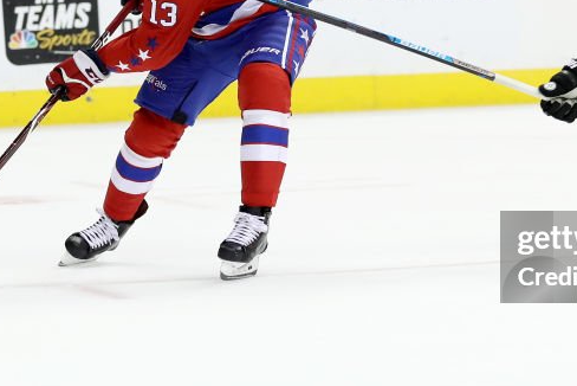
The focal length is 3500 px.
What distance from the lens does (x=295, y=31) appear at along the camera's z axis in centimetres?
946

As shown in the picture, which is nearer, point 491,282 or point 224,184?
point 491,282

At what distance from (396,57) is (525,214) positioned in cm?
774

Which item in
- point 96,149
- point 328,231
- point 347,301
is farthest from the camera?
point 96,149

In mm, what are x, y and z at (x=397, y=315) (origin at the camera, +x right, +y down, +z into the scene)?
(247, 276, 7906)

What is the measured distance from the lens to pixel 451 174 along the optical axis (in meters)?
13.0

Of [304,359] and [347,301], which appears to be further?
[347,301]

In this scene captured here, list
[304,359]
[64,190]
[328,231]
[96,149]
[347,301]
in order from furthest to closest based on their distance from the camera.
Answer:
[96,149]
[64,190]
[328,231]
[347,301]
[304,359]

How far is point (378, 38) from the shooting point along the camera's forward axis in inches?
375

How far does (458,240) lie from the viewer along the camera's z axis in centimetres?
1005

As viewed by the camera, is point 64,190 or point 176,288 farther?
point 64,190

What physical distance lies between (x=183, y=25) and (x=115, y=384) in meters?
2.51

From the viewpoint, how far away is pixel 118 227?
9.70m

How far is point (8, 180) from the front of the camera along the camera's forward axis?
1330cm

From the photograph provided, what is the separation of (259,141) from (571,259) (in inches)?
34.1

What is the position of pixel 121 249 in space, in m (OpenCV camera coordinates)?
(-0.48, 0.16, 10.09)

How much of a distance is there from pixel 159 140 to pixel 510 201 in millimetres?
2237

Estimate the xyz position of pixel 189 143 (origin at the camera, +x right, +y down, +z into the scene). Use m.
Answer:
(-0.44, -0.22, 15.47)

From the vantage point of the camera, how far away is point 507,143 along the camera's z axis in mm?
14854

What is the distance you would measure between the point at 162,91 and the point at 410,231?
1229 millimetres

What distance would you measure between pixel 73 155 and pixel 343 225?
423cm

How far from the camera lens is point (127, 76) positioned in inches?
682

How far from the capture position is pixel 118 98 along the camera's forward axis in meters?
17.5
